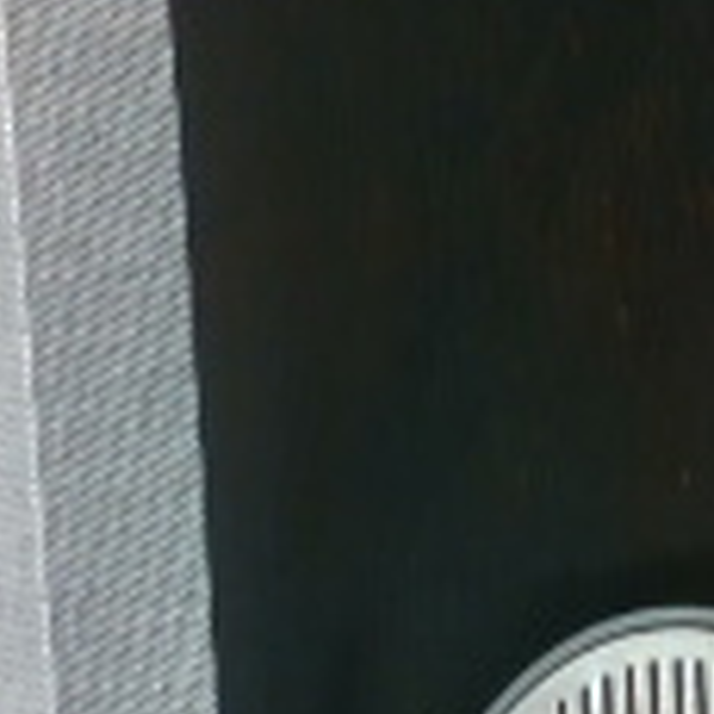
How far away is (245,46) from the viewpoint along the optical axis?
402 millimetres

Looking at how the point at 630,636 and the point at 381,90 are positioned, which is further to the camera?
the point at 381,90

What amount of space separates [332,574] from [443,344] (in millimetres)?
49

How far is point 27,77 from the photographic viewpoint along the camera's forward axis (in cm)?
40.6

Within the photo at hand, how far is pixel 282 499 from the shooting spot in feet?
1.307

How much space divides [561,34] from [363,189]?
0.058 m

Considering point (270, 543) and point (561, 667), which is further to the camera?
point (270, 543)

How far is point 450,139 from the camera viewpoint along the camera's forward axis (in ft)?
1.305

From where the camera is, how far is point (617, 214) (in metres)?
0.394

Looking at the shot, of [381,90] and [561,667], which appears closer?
[561,667]

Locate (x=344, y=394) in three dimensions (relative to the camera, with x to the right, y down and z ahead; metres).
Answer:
(-0.003, 0.006, 0.398)

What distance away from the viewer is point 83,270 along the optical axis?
0.404 metres

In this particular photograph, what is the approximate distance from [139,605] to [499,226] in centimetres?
11.4

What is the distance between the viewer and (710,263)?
393 mm

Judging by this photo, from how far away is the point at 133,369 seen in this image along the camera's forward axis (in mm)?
403

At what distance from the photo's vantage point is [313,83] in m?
0.400

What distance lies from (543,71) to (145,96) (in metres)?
0.103

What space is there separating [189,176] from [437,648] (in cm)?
10.4

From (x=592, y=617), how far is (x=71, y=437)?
139 millimetres

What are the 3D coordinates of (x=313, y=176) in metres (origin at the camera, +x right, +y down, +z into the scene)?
(-0.011, -0.031, 0.400)

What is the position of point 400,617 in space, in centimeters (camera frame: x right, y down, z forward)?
(1.1, 4.5, 39.5)
